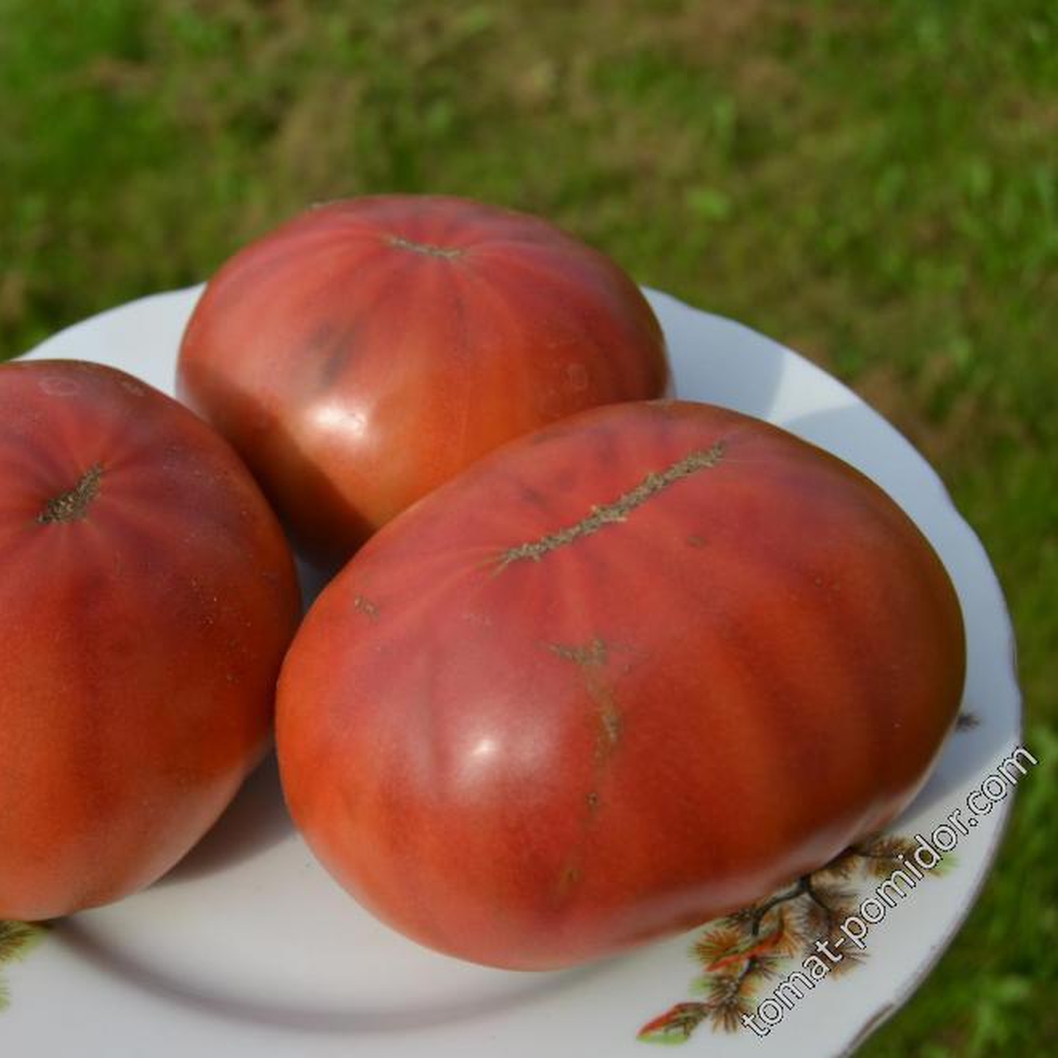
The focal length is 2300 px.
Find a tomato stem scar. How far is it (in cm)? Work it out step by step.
Location: (617, 505)
Opposite edges: (499, 568), (724, 448)
Size in the image = sqrt((724 - 499)^2 + (568 - 448)^2) = 255 px
Physical size ≈ 4.5 cm
Distance from the camera = focal length * physical size / size in the image = 2300 * 4.5 / 255 = 40.6 cm
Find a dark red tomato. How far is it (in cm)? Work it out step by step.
Location: (617, 686)
Opposite edges: (291, 801), (943, 571)
Size in the image = sqrt((943 - 291)^2 + (801 - 571)^2) = 691 px
Physical size ≈ 12.0 cm
Distance from the camera = focal length * physical size / size in the image = 2300 * 12.0 / 691 = 39.9 cm
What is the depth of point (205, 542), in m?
0.428
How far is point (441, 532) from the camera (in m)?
0.417
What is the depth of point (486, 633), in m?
0.396
